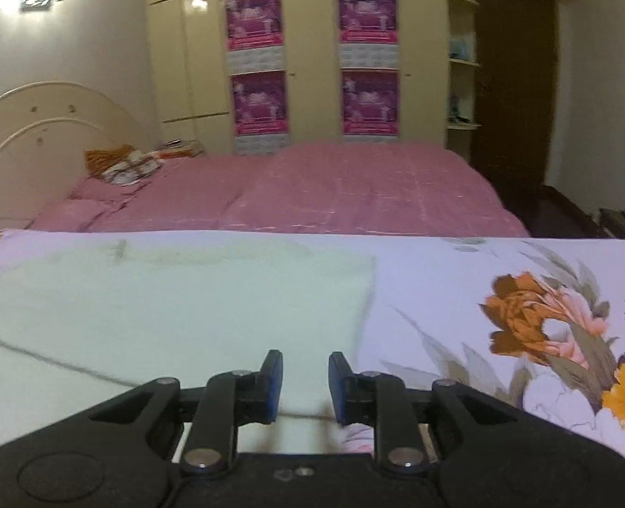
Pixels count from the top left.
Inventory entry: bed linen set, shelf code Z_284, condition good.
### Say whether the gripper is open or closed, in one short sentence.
The gripper is open.

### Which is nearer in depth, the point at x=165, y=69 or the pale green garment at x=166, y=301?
the pale green garment at x=166, y=301

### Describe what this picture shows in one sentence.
A black gripper is held over a pale cloth on a floral sheet, with a pink-covered bed, cream cupboards and a dark door in the room behind.

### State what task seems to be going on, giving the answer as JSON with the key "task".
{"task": "handling or folding a pale cloth laid on a flat surface"}

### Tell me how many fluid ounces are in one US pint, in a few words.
16 US fluid ounces

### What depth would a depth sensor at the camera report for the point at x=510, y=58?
2.32 m

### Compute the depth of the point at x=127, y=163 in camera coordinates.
1.64 m

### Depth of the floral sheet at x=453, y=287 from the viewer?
0.28 m

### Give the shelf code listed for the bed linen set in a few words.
Shelf code Z_284

